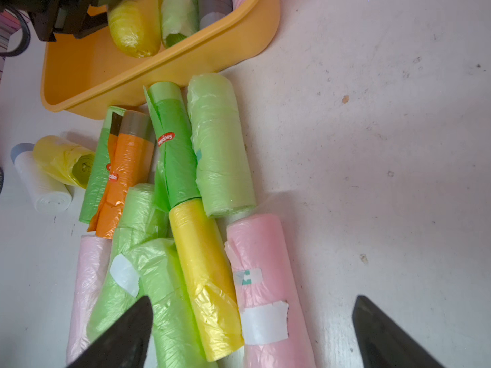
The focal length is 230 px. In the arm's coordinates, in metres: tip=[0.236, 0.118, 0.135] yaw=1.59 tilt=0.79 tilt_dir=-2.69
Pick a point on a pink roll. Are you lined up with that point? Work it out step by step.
Pink roll: pixel (265, 275)
Going straight down, the gripper lands at: (307, 271)
Offset right in the image ≈ -0.026 m
Offset up in the image ≈ 0.001 m
Image right, in the arm's axes = (cos(yaw), sin(yaw)) = (cos(1.59), sin(1.59)) = (-0.019, 1.000)
Image up, in the arm's axes = (-sin(yaw), cos(yaw)) = (-1.000, -0.019)
Move = offset right × image right + offset up × image up = -0.026 × (-0.019, 1.000) + 0.001 × (-1.000, -0.019) = (-0.001, -0.026) m
Goal = tip + move = (0.236, 0.118) + (-0.001, -0.026) = (0.235, 0.092) m
Length of the move = √((-0.001)² + (-0.026)²) = 0.026 m
Lined up (within 0.02 m)? 0.026 ≥ 0.02, so no
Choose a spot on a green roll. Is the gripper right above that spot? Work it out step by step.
Green roll: pixel (177, 12)
Going straight down, the gripper lands at: (307, 271)
Offset right in the image ≈ -0.122 m
Offset up in the image ≈ 0.260 m
Image right, in the arm's axes = (cos(yaw), sin(yaw)) = (cos(1.59), sin(1.59)) = (-0.019, 1.000)
Image up, in the arm's axes = (-sin(yaw), cos(yaw)) = (-1.000, -0.019)
Move = offset right × image right + offset up × image up = -0.122 × (-0.019, 1.000) + 0.260 × (-1.000, -0.019) = (-0.258, -0.127) m
Goal = tip + move = (0.236, 0.118) + (-0.258, -0.127) = (-0.022, -0.009) m
Length of the move = √((-0.258)² + (-0.127)²) = 0.288 m
Lined up (within 0.02 m)? 0.288 ≥ 0.02, so no
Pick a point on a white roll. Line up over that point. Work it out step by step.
White roll: pixel (40, 184)
Going straight down, the gripper lands at: (307, 271)
Offset right in the image ≈ -0.394 m
Offset up in the image ≈ 0.101 m
Image right, in the arm's axes = (cos(yaw), sin(yaw)) = (cos(1.59), sin(1.59)) = (-0.019, 1.000)
Image up, in the arm's axes = (-sin(yaw), cos(yaw)) = (-1.000, -0.019)
Move = offset right × image right + offset up × image up = -0.394 × (-0.019, 1.000) + 0.101 × (-1.000, -0.019) = (-0.094, -0.396) m
Goal = tip + move = (0.236, 0.118) + (-0.094, -0.396) = (0.142, -0.278) m
Length of the move = √((-0.094)² + (-0.396)²) = 0.407 m
Lined up before moving (within 0.02 m)? 0.407 ≥ 0.02, so no
